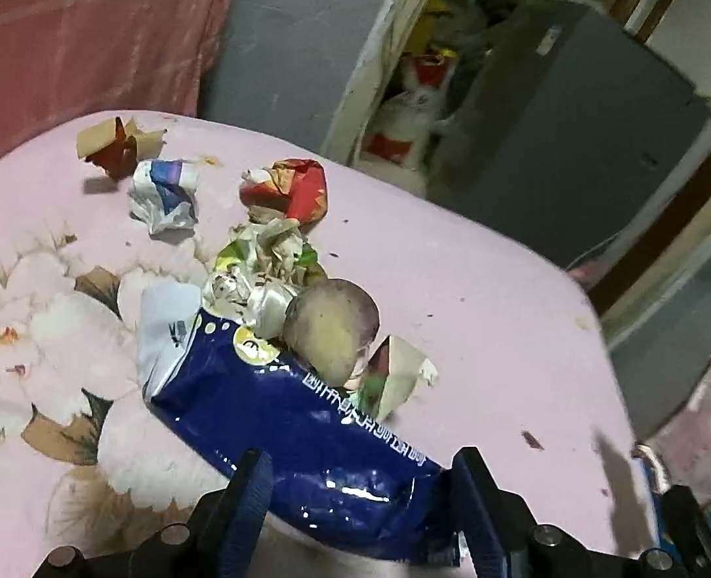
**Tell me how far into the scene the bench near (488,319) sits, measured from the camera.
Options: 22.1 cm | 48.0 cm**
22.1 cm

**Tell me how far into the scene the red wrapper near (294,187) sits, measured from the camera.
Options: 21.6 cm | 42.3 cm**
21.6 cm

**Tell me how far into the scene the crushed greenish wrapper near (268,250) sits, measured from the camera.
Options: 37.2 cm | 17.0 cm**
17.0 cm

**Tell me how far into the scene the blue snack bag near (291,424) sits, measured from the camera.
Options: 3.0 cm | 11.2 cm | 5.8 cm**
11.2 cm

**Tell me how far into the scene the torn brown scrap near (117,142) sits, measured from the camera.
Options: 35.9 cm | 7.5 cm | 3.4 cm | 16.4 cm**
16.4 cm

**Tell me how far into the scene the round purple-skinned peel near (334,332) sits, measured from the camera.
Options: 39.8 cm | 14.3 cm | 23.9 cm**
14.3 cm

